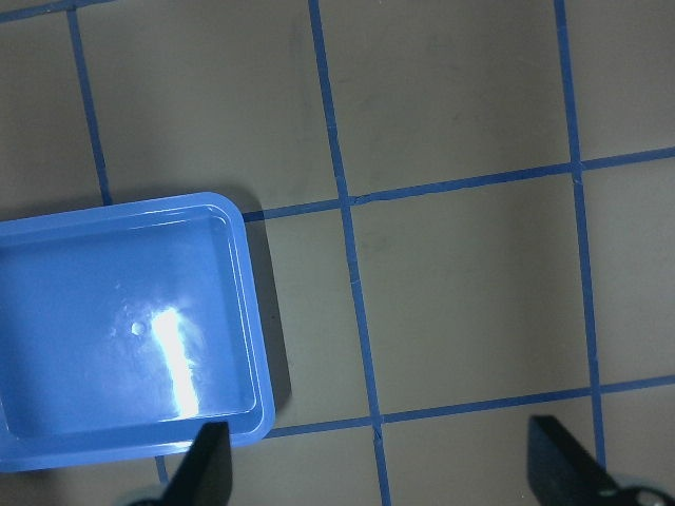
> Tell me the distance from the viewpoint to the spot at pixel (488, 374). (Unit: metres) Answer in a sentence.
It's about 0.529 m away.
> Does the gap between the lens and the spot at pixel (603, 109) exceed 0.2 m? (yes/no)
yes
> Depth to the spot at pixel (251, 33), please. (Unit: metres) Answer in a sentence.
Its depth is about 0.484 m.
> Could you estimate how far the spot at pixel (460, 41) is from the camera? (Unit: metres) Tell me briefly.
0.482 m from the camera.
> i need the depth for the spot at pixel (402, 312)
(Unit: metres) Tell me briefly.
About 0.521 m.
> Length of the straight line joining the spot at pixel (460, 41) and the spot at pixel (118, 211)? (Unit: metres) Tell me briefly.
Straight line: 0.375 m.
